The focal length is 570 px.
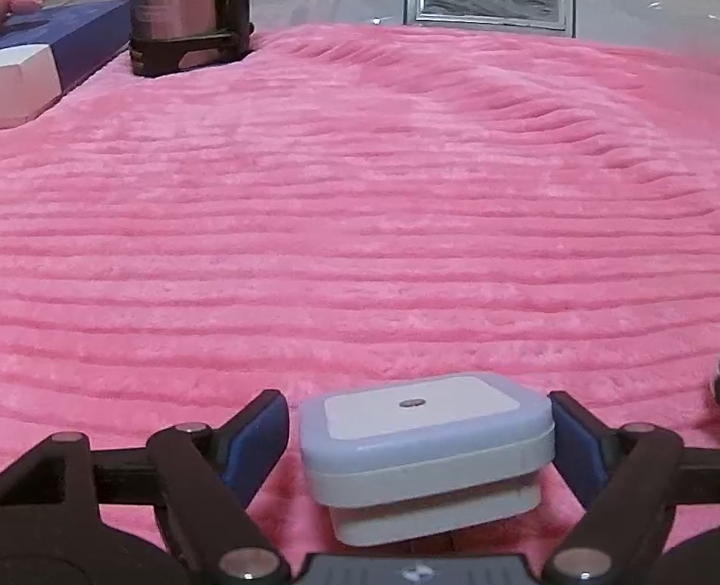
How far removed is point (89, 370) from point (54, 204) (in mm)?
152

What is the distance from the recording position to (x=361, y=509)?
0.402 feet

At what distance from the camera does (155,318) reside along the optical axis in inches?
9.12

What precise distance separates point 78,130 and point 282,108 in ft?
0.54

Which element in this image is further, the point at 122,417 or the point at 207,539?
the point at 122,417

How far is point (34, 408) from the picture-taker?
19.1 centimetres

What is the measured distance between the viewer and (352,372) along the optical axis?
0.685ft

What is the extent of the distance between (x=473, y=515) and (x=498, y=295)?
130mm

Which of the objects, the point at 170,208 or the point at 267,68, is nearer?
the point at 170,208

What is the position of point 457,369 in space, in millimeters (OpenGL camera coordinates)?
(36, -29, -209)

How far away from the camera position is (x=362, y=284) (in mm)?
247

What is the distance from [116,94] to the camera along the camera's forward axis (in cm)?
45.2

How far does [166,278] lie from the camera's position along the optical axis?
253mm

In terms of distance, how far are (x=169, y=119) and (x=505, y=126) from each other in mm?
248

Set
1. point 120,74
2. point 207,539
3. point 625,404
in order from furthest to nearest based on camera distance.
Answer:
point 120,74 > point 625,404 > point 207,539

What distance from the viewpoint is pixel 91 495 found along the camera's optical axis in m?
0.07

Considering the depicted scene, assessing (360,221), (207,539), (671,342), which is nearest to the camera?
(207,539)

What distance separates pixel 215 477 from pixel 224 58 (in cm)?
52.2

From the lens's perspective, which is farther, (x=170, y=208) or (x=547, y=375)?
(x=170, y=208)

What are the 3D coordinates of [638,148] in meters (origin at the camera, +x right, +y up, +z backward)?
(0.180, 0.093, -0.330)

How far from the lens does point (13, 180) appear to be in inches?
13.26

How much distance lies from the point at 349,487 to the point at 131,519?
0.08m

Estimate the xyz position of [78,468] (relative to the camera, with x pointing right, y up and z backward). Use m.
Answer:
(-0.047, -0.029, -0.082)
